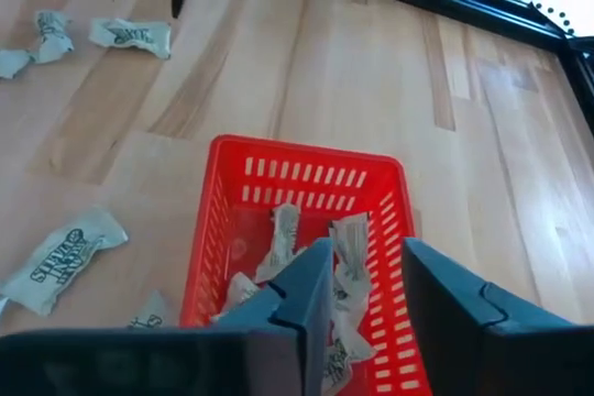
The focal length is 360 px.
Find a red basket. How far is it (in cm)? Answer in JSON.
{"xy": [339, 183], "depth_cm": 22.8}
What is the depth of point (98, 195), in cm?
21.4
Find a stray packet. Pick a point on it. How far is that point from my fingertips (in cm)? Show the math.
Where the fingertips would meet: pixel (376, 258), depth ≈ 10.9 cm
Stray packet: pixel (33, 286), depth ≈ 17.5 cm
Forward = object depth − fingertip depth = 17.5 − 10.9 = 6.6 cm
Right of the fingertips ≈ -16.3 cm
Down from the fingertips ≈ 2.6 cm
Distance = √(forward² + right² + down²) = √(6.6² + (-16.3)² + 2.6²) = 17.8 cm
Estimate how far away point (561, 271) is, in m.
0.29
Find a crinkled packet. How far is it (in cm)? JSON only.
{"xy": [9, 59], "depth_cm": 23.8}
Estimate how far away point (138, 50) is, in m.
0.28
